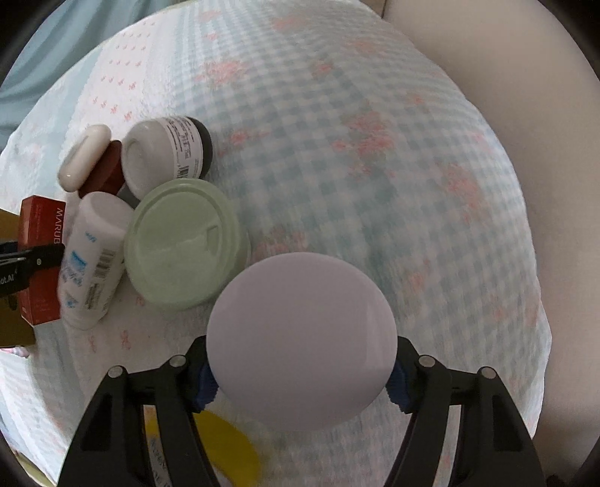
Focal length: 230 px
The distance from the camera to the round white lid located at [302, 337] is 2.9 inches.
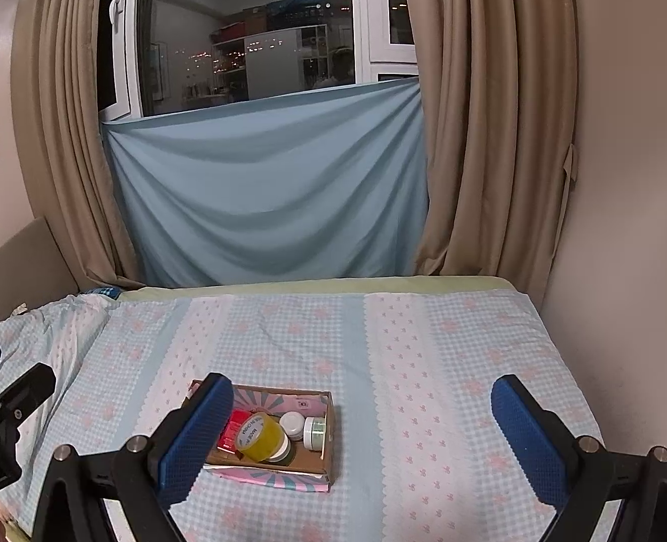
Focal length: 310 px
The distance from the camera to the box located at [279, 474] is 17.4 inches.
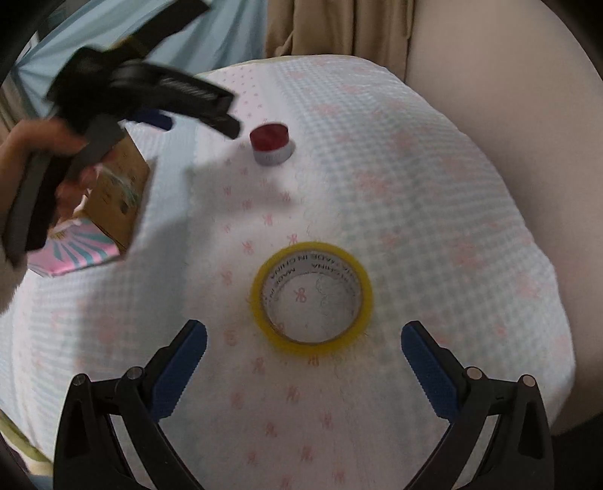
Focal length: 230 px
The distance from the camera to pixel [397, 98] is 14.9 inches.
